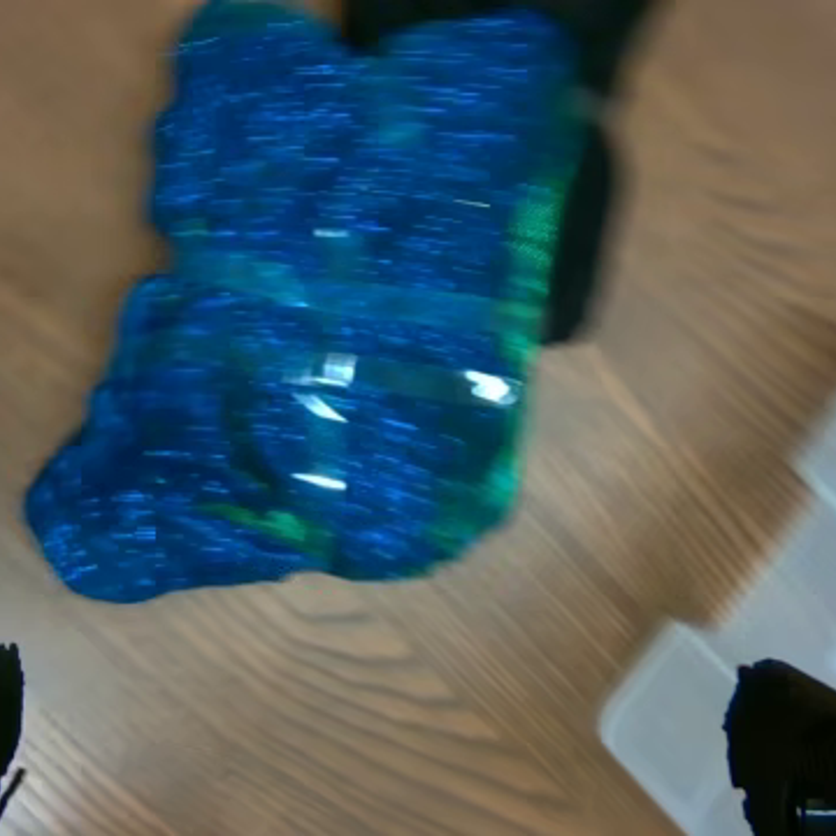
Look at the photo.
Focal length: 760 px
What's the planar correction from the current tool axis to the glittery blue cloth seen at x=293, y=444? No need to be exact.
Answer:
left: 3 centimetres, down: 7 centimetres
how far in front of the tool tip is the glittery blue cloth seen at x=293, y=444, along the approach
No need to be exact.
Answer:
about 19 centimetres
